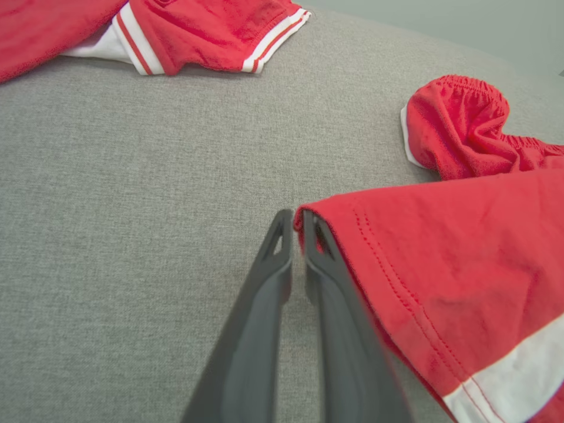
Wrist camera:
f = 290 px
- less depth (the spot at pixel 39,96 vs the spot at pixel 185,252): spot at pixel 185,252
- farther item, the spot at pixel 419,177 vs the spot at pixel 553,212: spot at pixel 419,177
- front-most of the spot at pixel 93,263, the spot at pixel 127,114: spot at pixel 93,263
- the spot at pixel 63,40 distance from lens (centimetres): 18.1
- distance from the spot at pixel 419,177 to the spot at pixel 93,263 (centimetres): 20.9
- the spot at pixel 39,96 to the spot at pixel 185,252 straight line (centimetres): 14.1
